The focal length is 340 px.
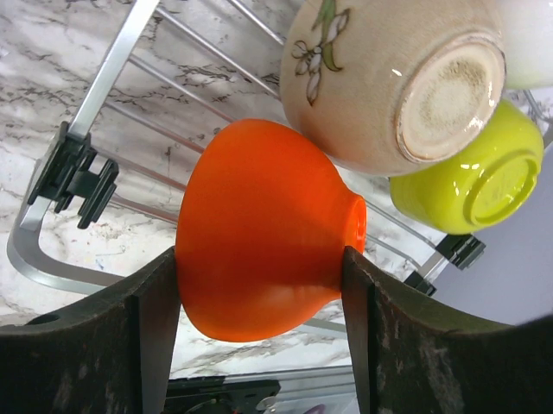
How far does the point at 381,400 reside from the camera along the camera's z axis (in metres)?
0.085

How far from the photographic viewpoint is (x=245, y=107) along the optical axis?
228 mm

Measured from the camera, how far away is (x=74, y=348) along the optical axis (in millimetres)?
63

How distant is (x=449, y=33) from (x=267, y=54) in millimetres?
115

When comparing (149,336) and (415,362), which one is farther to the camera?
(149,336)

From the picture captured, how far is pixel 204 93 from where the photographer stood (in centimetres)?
21.2

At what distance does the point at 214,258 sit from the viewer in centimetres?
12.0

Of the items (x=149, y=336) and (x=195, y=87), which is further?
(x=195, y=87)

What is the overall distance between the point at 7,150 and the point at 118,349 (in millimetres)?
171

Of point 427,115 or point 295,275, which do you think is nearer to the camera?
point 295,275

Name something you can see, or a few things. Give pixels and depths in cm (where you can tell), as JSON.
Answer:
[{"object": "silver wire dish rack", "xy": [108, 72]}, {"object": "orange bowl", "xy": [260, 234], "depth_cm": 12.2}, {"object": "beige flowered bowl", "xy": [371, 86], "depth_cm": 14.0}, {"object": "lime green bowl", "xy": [467, 181], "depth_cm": 21.5}]

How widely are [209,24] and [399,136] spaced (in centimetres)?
12.6

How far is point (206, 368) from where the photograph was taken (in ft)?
1.237

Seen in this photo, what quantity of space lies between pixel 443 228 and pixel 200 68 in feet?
0.659

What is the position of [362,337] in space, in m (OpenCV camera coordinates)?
(0.026, 0.040, 0.104)

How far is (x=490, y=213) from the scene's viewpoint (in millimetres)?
241

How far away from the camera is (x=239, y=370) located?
1.326 feet

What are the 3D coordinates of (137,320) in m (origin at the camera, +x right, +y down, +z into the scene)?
(-0.038, 0.030, 0.090)
